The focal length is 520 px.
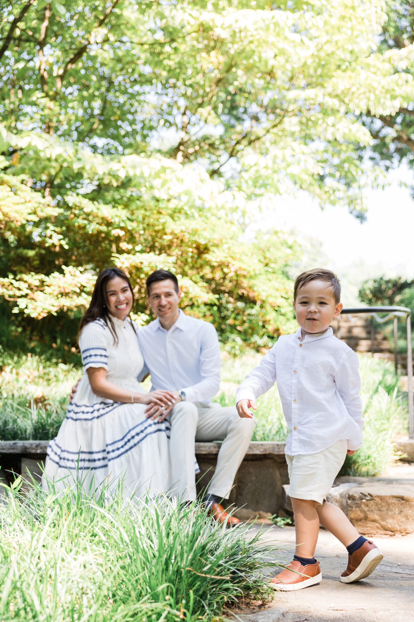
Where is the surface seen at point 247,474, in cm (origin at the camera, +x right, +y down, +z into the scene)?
(25, 103, 324)

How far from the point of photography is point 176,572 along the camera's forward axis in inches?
60.6

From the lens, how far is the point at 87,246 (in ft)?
22.5

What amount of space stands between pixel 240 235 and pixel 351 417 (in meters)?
5.35

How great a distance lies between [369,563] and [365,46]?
7.12 meters

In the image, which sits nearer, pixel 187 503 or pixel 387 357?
pixel 187 503

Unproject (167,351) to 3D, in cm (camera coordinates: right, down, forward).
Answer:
(-24, 25, 315)

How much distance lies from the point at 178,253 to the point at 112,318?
13.1 feet

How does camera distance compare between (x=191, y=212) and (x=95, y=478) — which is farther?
(x=191, y=212)

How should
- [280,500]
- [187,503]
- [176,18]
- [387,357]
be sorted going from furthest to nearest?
[387,357] > [176,18] > [280,500] > [187,503]

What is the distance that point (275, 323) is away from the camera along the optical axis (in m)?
7.69

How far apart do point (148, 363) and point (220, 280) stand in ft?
14.4

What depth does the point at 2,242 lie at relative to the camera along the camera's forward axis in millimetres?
6844

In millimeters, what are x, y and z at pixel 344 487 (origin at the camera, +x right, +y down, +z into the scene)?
(819, 1053, 3076)

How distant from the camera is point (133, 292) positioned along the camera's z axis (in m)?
3.15

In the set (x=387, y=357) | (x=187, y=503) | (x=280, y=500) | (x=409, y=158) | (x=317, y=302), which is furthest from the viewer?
(x=409, y=158)

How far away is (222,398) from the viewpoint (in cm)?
413

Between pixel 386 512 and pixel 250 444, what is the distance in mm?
855

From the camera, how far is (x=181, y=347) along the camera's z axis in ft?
10.3

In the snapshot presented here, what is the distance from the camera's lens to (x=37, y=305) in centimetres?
581

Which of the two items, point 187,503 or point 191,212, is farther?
point 191,212

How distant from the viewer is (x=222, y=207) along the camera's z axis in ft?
19.1

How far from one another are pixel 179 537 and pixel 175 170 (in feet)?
13.2
